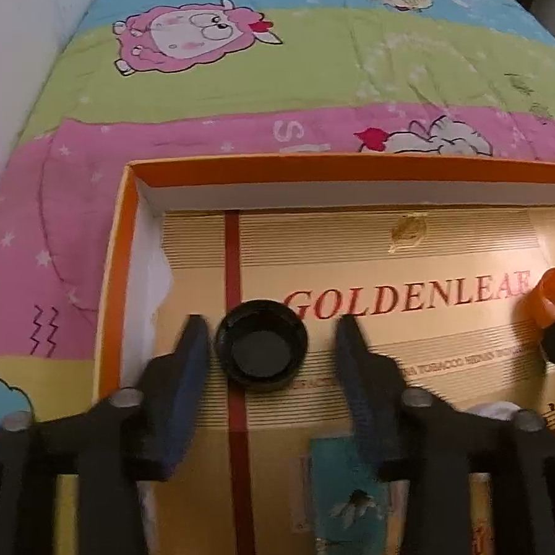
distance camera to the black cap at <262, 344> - 0.119 metres.
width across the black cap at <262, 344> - 0.029 metres.
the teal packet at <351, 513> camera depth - 0.086 metres.
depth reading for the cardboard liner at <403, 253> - 0.150 metres.
